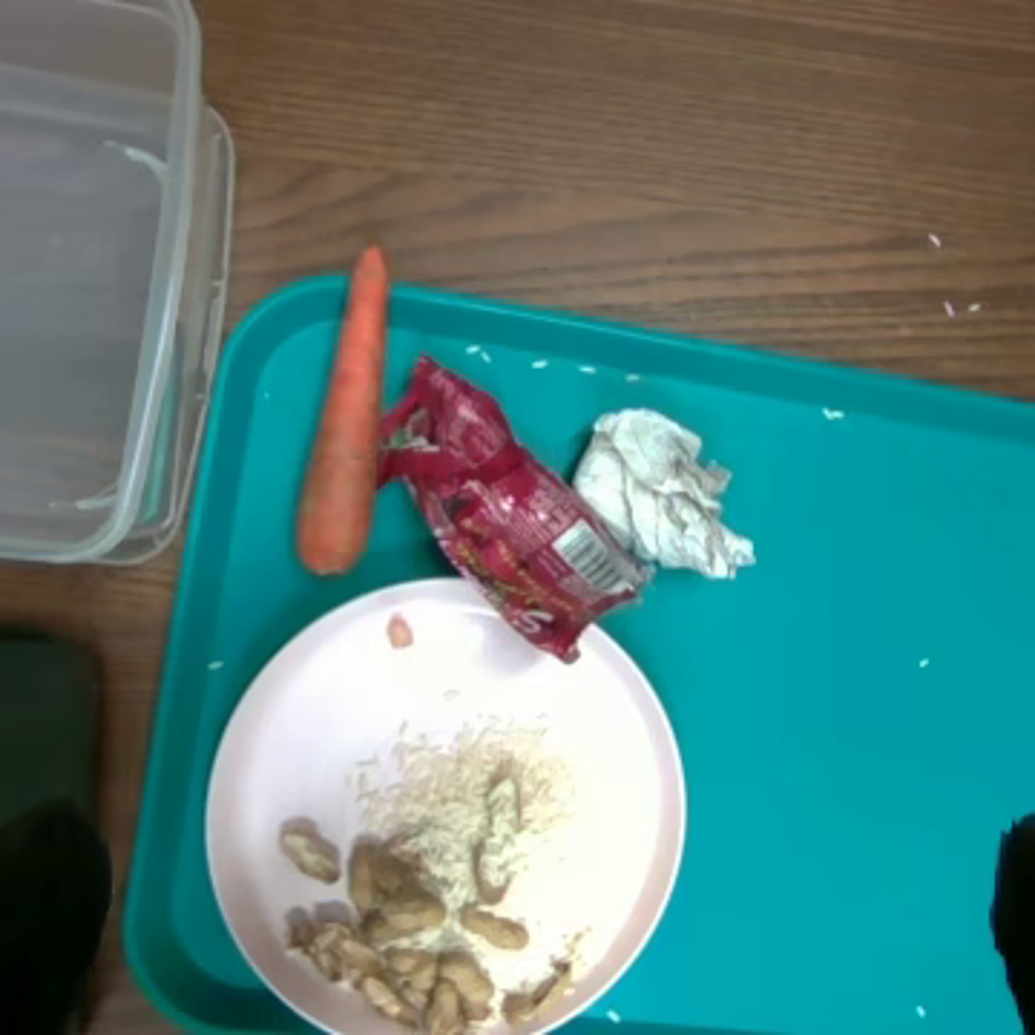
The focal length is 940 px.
- Determine whether the white tissue @ column 645, row 484 is wider than 1.3 inches. (Y/N)
= Y
- What's the end-to-end length of the red wrapper @ column 524, row 536, in inches?
= 4.5
